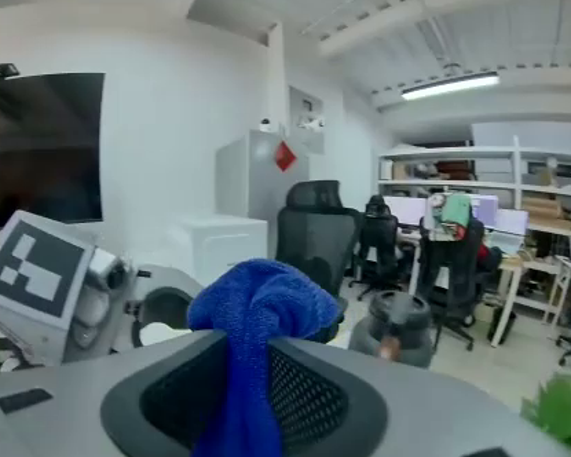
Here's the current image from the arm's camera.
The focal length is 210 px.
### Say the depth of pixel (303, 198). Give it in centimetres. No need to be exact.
The depth is 118 cm.

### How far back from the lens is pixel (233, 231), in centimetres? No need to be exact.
Pixel (233, 231) sits about 69 cm away.

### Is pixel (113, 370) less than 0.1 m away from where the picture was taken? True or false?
true

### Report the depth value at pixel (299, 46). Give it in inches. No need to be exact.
68 in or so.

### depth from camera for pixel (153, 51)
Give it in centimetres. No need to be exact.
Around 111 cm.

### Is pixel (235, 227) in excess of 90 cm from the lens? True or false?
false

